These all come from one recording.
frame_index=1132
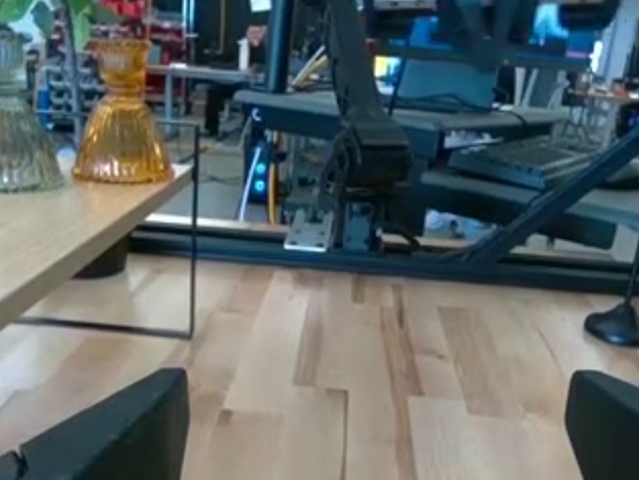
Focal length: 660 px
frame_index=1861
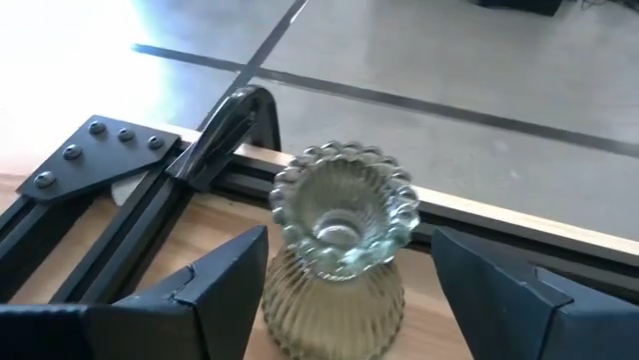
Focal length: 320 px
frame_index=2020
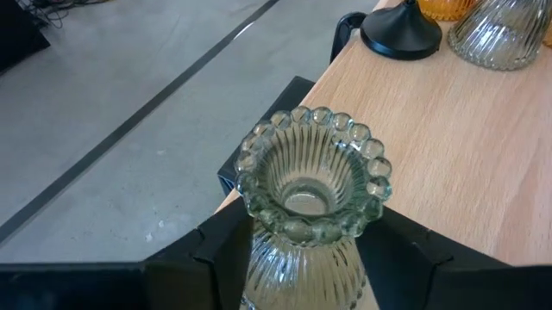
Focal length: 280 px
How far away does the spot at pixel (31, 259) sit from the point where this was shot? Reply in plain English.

The camera sees the spot at pixel (31, 259) at a depth of 1.115 m.

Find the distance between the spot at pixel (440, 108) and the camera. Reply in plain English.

The photo places the spot at pixel (440, 108) at a depth of 0.186 m.

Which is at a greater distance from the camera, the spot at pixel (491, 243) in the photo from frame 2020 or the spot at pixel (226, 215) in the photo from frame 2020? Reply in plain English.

Between the spot at pixel (226, 215) in the photo from frame 2020 and the spot at pixel (491, 243) in the photo from frame 2020, the one that lies farther from the camera is the spot at pixel (491, 243) in the photo from frame 2020.

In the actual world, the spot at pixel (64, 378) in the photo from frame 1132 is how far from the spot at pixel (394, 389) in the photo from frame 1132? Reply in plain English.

The distance separating the spot at pixel (64, 378) in the photo from frame 1132 and the spot at pixel (394, 389) in the photo from frame 1132 is roughly 0.234 m.

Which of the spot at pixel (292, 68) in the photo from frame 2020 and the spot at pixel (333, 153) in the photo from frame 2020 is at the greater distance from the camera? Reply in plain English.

Of the spot at pixel (292, 68) in the photo from frame 2020 and the spot at pixel (333, 153) in the photo from frame 2020, the one farther from the camera is the spot at pixel (292, 68) in the photo from frame 2020.

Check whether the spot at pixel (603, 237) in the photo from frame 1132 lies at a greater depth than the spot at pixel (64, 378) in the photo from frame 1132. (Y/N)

Y

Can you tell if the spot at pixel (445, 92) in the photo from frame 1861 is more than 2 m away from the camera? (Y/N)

N

